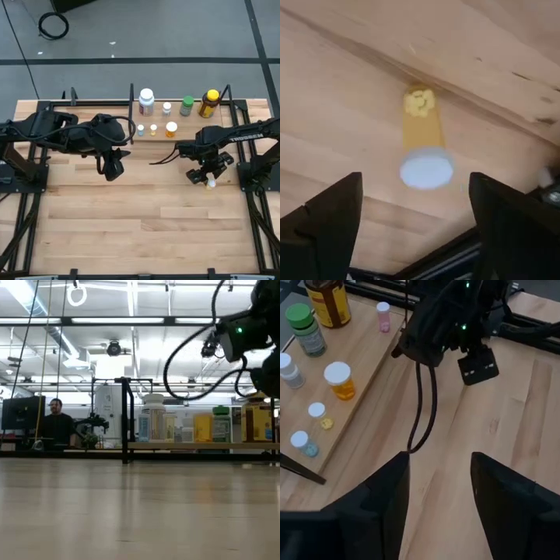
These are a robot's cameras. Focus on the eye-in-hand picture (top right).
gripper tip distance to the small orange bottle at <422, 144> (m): 0.026
